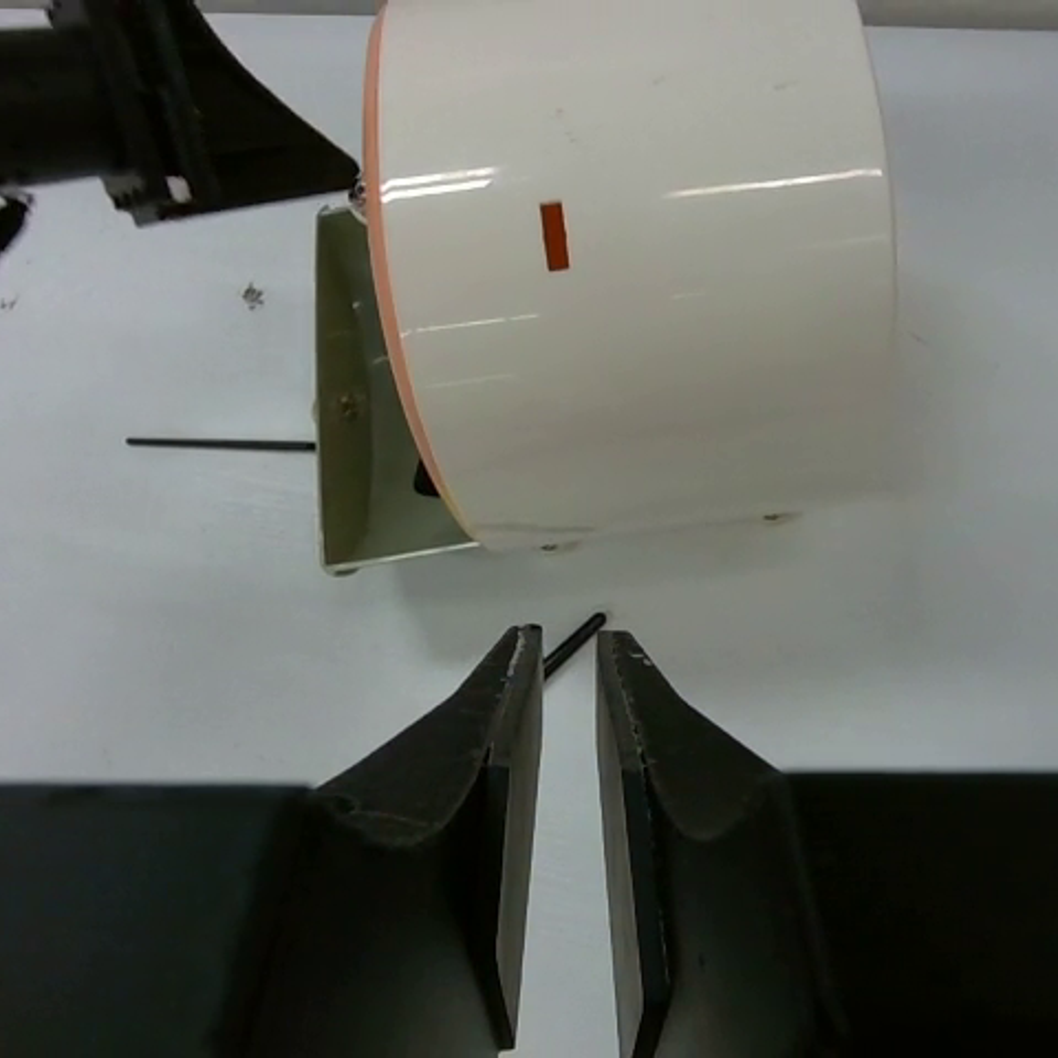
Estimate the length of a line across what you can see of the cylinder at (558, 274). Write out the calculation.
Physical size ≈ 16.9 cm
Opposite edges: (373, 274), (893, 274)
Size in pixels = 893 - 373 = 520 px
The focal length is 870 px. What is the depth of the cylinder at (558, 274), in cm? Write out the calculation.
Distance = focal length · physical size / size in pixels = 870 · 16.9 / 520 = 28.3 cm
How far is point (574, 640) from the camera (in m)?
0.48
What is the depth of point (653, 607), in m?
0.48
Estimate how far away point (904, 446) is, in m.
0.49
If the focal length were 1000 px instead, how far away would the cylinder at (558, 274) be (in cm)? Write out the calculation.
Distance = focal length · physical size / size in pixels = 1000 · 16.9 / 520 = 32.5 cm
